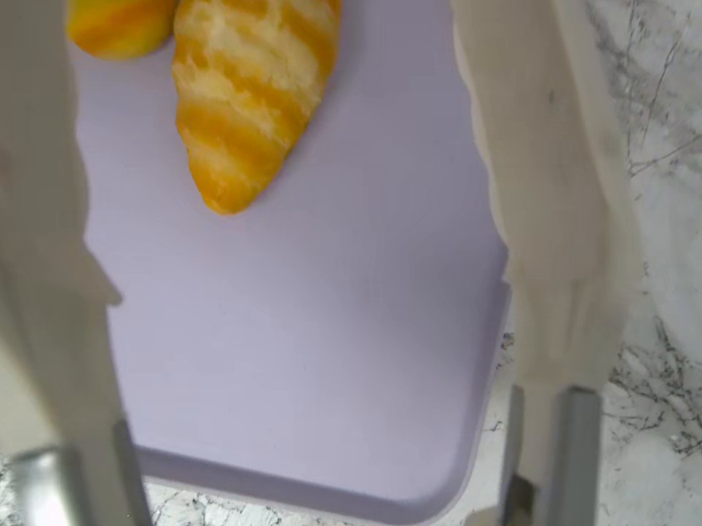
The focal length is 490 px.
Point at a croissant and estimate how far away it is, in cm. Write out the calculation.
Location: (257, 19)
Endpoints: (175, 46), (337, 54)
Apparent size = sqrt((337 - 175)^2 + (54 - 46)^2) = 162 px
Physical size: about 6.6 cm
Depth = focal length * physical size / apparent size = 490 * 6.6 / 162 = 20.0 cm
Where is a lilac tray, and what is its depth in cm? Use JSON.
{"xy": [306, 319], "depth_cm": 23.6}
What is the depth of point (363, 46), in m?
0.246
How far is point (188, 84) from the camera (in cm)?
20.1
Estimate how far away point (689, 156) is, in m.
0.289
